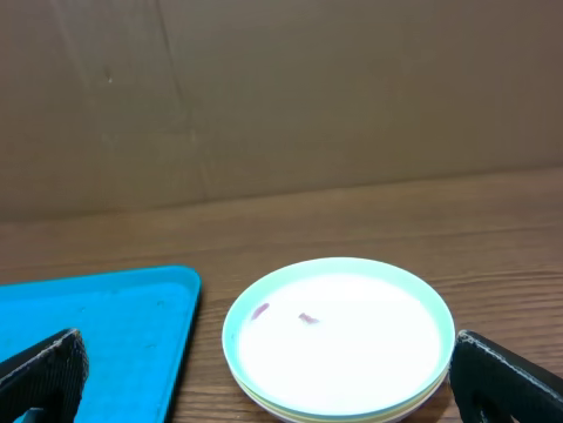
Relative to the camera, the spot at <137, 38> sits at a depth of 52 cm.
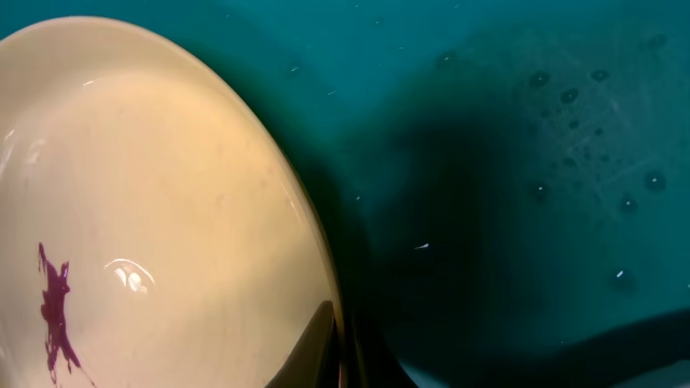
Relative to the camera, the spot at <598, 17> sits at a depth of 8 cm.
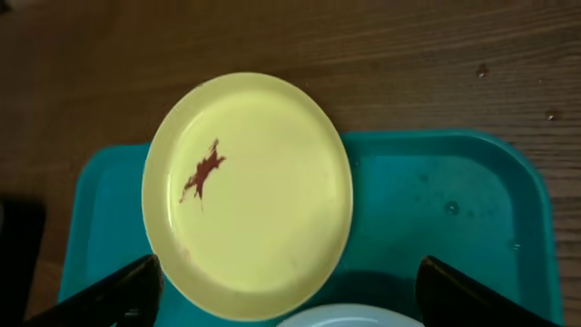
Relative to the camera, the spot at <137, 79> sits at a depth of 34 cm.
